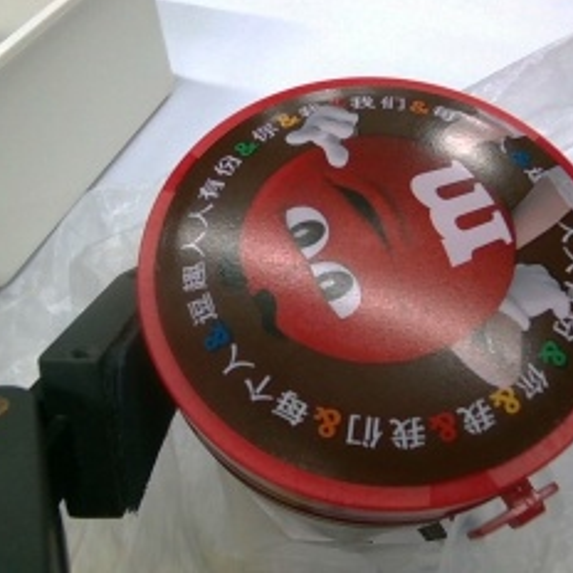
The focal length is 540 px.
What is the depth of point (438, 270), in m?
0.071
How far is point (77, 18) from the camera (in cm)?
21.0
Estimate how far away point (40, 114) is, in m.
0.210
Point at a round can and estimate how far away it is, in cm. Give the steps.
Location: (381, 292)
Opposite edges: (191, 422), (572, 168)
Apparent span = sqrt((572 - 191)^2 + (422 - 168)^2) = 458 px
Physical span: about 6.4 cm
Distance from the camera = focal length * physical span / apparent span = 540 * 6.4 / 458 = 7.5 cm
